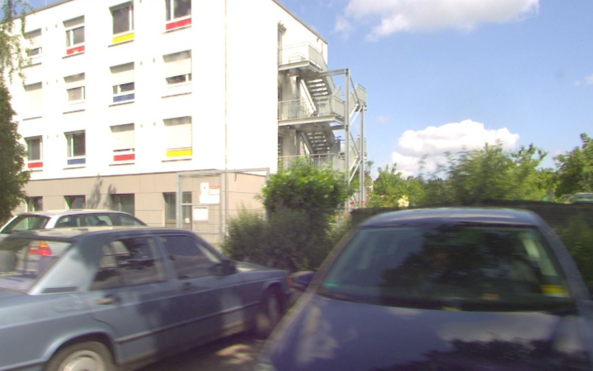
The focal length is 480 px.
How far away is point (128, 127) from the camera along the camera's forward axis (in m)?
23.0

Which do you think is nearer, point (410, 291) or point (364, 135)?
point (410, 291)

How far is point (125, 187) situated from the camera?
74.3ft

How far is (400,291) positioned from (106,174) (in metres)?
21.8

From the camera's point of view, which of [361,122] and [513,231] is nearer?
[513,231]

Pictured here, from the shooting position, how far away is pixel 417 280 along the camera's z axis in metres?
4.02

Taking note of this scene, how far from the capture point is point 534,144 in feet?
102

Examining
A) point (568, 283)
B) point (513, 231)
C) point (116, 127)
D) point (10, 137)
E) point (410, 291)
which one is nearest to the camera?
point (568, 283)

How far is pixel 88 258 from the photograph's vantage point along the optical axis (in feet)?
11.8

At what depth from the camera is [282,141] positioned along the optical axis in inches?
1068

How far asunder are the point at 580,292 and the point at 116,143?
2328cm

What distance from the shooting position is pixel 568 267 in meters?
2.84

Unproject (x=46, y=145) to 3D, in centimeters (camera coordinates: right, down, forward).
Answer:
(-1361, -212, 2528)

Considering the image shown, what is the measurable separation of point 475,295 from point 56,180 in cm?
2547

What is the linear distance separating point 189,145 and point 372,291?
18253 mm

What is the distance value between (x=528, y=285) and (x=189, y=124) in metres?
19.2

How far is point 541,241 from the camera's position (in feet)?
10.4

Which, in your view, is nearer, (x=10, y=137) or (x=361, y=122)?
(x=10, y=137)

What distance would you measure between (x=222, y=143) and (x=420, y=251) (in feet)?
58.4

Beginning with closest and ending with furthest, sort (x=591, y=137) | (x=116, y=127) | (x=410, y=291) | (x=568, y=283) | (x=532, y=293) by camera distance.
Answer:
(x=568, y=283) → (x=532, y=293) → (x=410, y=291) → (x=591, y=137) → (x=116, y=127)

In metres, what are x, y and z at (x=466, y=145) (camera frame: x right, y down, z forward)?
(3.05, -0.69, 9.09)

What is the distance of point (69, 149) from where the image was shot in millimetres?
25041

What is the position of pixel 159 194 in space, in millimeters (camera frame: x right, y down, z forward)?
(-6312, 374, 21679)
